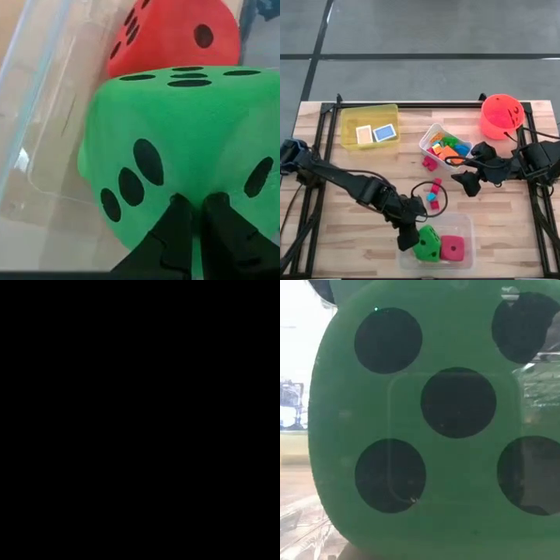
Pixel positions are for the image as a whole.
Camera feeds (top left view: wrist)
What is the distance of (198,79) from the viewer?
12.9 cm

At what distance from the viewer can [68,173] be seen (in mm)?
253

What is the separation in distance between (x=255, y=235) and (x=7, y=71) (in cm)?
22.0

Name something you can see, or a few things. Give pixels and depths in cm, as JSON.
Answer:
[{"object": "red-pink die", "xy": [182, 28], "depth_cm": 21.9}, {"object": "green dotted die", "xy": [192, 132], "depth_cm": 10.3}]

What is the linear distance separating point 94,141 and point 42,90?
0.119 meters

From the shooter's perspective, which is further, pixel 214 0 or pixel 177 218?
pixel 214 0

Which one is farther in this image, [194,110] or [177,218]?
[194,110]

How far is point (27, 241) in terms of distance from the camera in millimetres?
235

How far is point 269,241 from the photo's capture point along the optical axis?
0.217 ft

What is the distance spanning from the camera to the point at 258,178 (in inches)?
4.63

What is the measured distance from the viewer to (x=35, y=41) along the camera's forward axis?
245 millimetres

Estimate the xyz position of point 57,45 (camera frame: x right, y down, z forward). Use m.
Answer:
(-0.066, -0.076, 0.253)

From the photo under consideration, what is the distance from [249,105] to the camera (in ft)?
0.353

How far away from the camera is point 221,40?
23.2 cm

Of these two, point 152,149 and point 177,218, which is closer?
point 177,218

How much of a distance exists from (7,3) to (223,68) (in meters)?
0.177

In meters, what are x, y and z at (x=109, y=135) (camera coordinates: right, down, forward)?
(-0.013, -0.002, 0.136)

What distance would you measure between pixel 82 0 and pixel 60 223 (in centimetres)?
18.6
